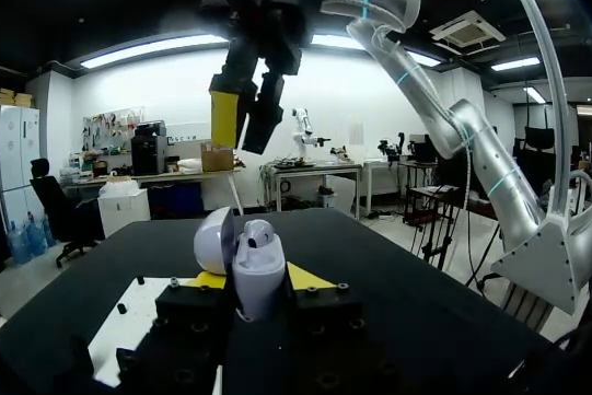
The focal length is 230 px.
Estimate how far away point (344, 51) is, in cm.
308.1
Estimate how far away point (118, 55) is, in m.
2.414
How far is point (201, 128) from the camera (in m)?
3.014
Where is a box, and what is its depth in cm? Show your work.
Pixel: (218, 159)
Edge pixels: (201, 157), (232, 155)
Span in pixels = √((232 − 201)² + (157 − 155)²) = 31 px
Actual span ≈ 32.9 cm
Distance = focal length × actual span / span in pixels = 230 × 32.9 / 31 = 244.1 cm
